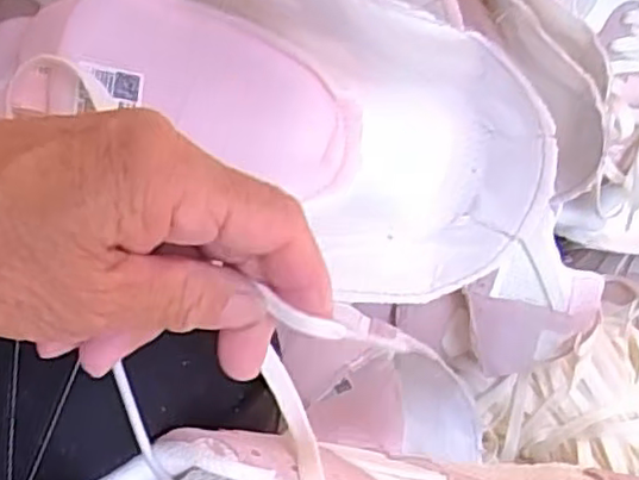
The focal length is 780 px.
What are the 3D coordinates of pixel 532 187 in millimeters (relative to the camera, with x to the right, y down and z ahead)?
(81, -20, 309)

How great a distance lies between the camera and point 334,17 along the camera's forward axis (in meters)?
0.283

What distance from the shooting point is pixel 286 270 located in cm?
21.9

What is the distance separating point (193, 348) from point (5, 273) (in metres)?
0.110

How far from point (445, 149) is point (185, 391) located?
141mm

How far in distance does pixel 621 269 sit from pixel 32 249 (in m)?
0.529

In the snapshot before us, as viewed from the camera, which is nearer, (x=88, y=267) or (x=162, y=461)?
(x=88, y=267)

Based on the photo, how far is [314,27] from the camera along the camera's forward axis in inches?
11.57

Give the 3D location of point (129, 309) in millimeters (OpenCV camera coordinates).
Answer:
(-50, 18, 199)

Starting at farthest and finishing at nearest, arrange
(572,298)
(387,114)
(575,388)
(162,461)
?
(575,388) > (572,298) > (387,114) > (162,461)

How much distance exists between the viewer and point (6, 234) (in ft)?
0.589

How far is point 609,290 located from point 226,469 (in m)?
0.445

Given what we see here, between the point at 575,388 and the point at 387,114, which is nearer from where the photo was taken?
the point at 387,114

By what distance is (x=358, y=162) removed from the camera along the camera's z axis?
321 millimetres

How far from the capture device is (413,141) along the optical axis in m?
0.319

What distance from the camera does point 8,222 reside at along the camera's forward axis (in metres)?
0.179

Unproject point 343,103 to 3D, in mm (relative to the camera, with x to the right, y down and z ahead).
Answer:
(9, -55, 318)

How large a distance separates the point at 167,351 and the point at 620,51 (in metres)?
0.358

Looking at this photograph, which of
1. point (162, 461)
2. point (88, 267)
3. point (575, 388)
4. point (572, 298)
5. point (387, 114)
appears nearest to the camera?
point (88, 267)

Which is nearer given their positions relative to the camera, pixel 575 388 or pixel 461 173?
pixel 461 173

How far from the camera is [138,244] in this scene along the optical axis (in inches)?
7.91

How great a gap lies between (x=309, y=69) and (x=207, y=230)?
0.131 meters

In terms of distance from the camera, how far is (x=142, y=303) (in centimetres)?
20.1
